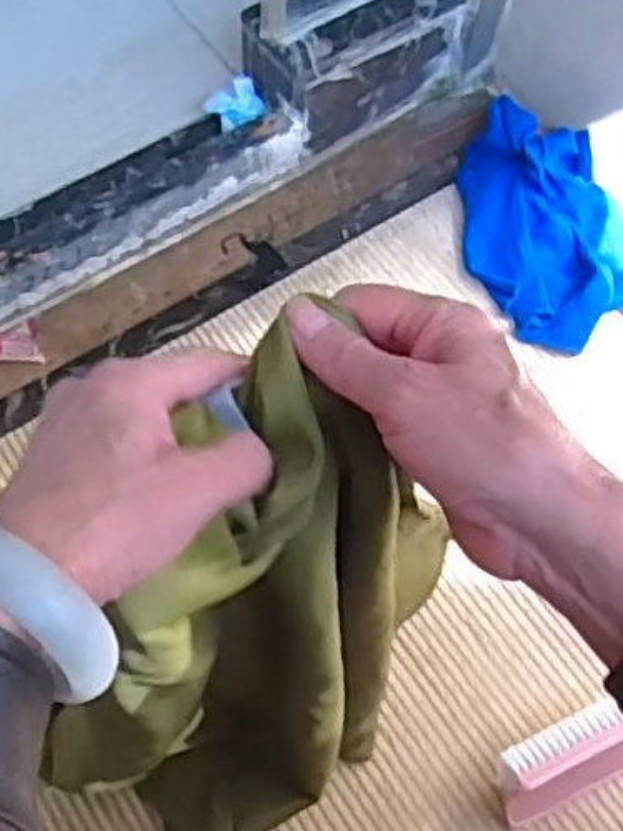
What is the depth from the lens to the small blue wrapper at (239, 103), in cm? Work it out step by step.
Edge pixels: (207, 114), (252, 78)
True span parallel to the image plane: about 5.7 cm
Span in pixels = sqrt((252 - 207)^2 + (114 - 78)^2) = 58 px
Focal length: about 970 px
Distance from the camera = focal length * true span / span in pixels = 970 * 5.7 / 58 = 95.3 cm
